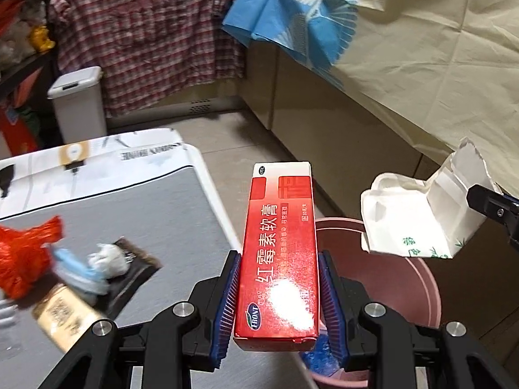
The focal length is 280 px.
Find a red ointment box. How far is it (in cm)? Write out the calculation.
Location: (280, 251)
Edges: (242, 256), (317, 256)
Size in pixels = 317 − 242 = 75 px
Physical size ≈ 3.2 cm
Distance from the camera = focal length × physical size ÷ size in pixels = 280 × 3.2 ÷ 75 = 11.9 cm
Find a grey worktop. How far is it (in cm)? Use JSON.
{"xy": [173, 220], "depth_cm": 31.4}
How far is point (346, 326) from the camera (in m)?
0.072
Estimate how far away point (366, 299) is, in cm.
8.5
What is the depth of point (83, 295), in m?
0.199
